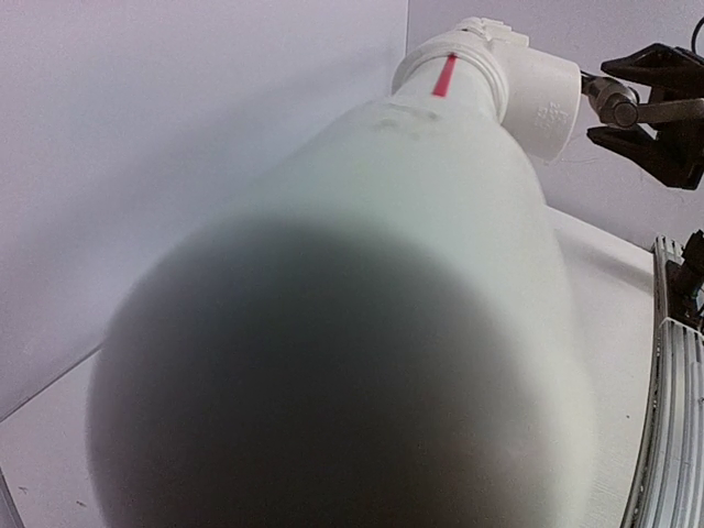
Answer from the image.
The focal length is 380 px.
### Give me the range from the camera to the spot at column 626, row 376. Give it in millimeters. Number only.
431

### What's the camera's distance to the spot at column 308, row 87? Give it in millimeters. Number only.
661

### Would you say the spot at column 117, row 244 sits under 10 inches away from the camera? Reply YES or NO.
NO.

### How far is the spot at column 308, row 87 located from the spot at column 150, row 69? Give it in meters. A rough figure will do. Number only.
0.33

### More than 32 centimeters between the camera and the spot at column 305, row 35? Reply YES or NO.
YES.

